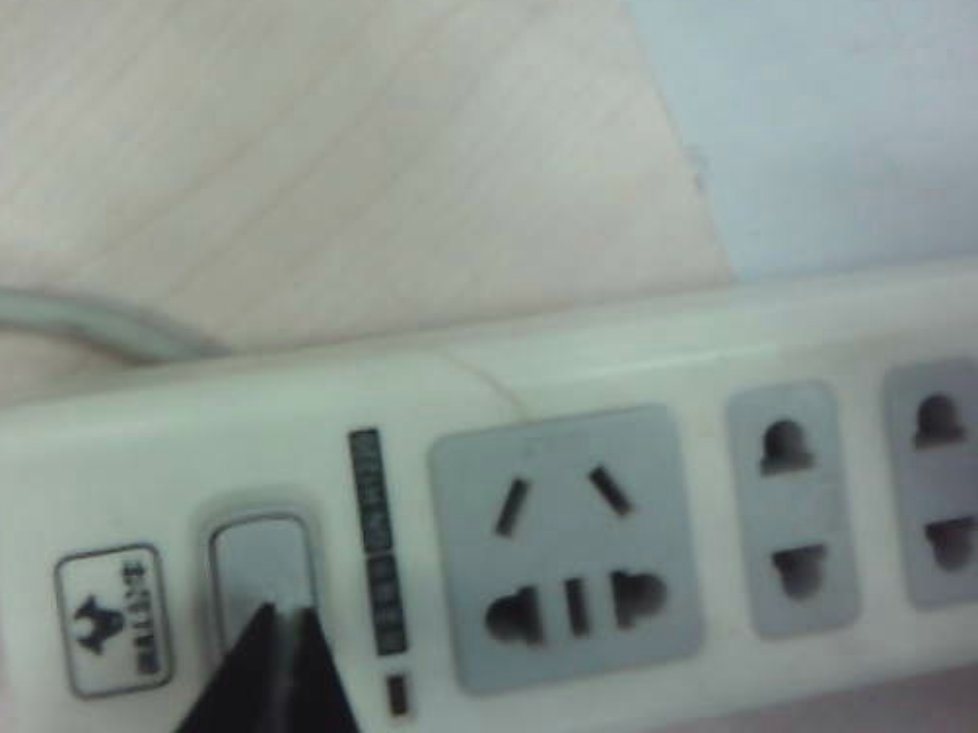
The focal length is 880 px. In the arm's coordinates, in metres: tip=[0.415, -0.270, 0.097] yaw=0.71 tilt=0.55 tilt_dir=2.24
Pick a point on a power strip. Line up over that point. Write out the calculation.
Power strip: at (630, 518)
Going straight down, the gripper lands at: (295, 572)
Error right in the image ≈ 0.044 m
Error up in the image ≈ 0.007 m
Image right, in the arm's axes = (cos(yaw), sin(yaw)) = (cos(0.71), sin(0.71)) = (0.758, 0.652)
Image up, in the arm's axes = (-sin(yaw), cos(yaw)) = (-0.652, 0.758)
Move = error right × image right + error up × image up = 0.044 × (0.758, 0.652) + 0.007 × (-0.652, 0.758) = (0.029, 0.034) m
New position = tip + move = (0.415, -0.270) + (0.029, 0.034) = (0.444, -0.236) m
Distance to move = √(0.029² + 0.034²) = 0.045 m
Lined up already (within 0.02 m)? 0.045 ≥ 0.02, so no
